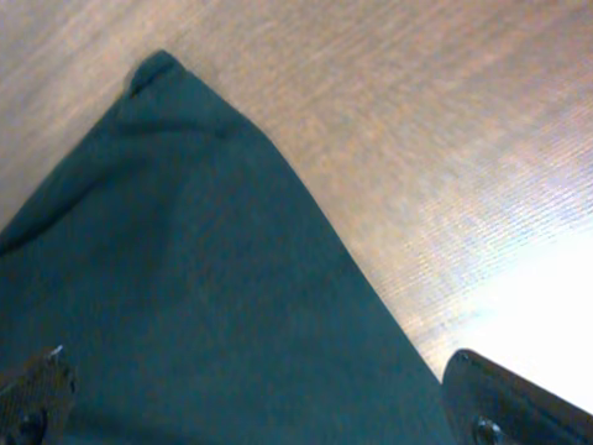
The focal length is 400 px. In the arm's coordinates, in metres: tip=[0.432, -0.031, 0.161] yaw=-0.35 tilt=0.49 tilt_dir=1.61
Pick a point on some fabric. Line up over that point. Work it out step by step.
Fabric: at (168, 265)
Spot straight below the gripper: (311, 281)
Gap right in the image ≈ -0.097 m
Gap up in the image ≈ 0.009 m
Image right, in the arm's axes = (cos(yaw), sin(yaw)) = (cos(-0.35), sin(-0.35)) = (0.939, -0.343)
Image up, in the arm's axes = (-sin(yaw), cos(yaw)) = (0.343, 0.939)
Move = gap right × image right + gap up × image up = -0.097 × (0.939, -0.343) + 0.009 × (0.343, 0.939) = (-0.088, 0.042) m
New position = tip + move = (0.432, -0.031) + (-0.088, 0.042) = (0.344, 0.011) m
Length of the move = √((-0.088)² + 0.042²) = 0.098 m
Lined up to begin with (within 0.02 m)? 0.098 ≥ 0.02, so no
